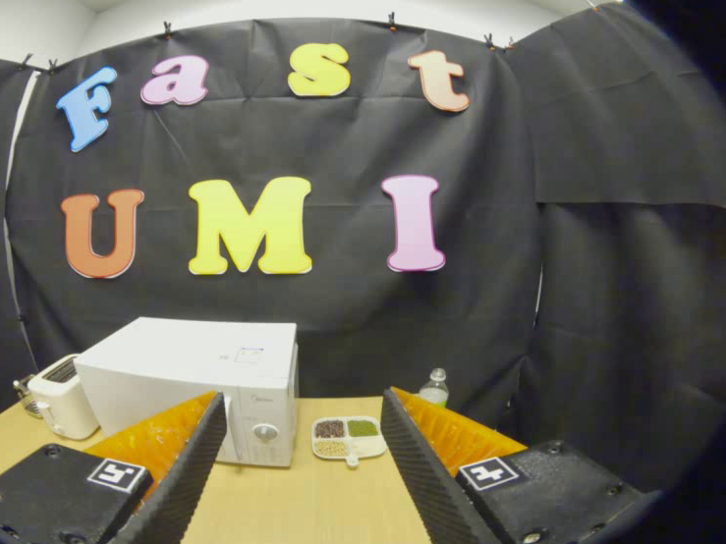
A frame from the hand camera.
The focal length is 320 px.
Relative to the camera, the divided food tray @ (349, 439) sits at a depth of 601 millimetres.
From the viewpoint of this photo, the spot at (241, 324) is 716 millimetres away.
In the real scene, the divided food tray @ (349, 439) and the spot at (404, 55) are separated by 1319 millimetres, point to point.
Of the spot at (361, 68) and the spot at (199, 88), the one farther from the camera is the spot at (361, 68).
